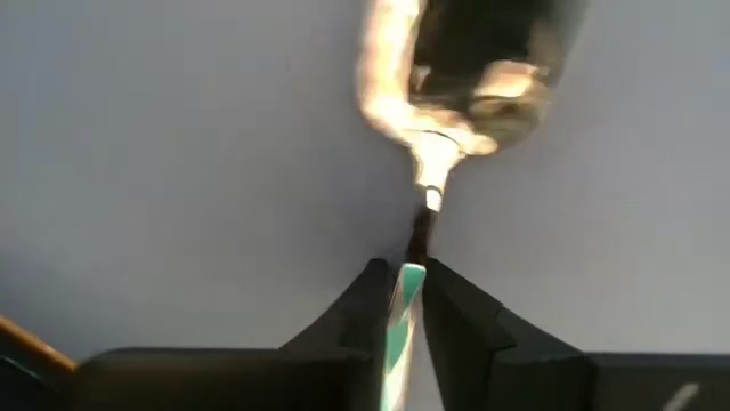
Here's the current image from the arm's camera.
- Where's the silver spoon @ (457, 79) relative to you, gripper frame, all three ways?
a. right: 0.008 metres; down: 0.055 metres; back: 0.017 metres
b. right: 0.008 metres; up: 0.055 metres; back: 0.017 metres
- b
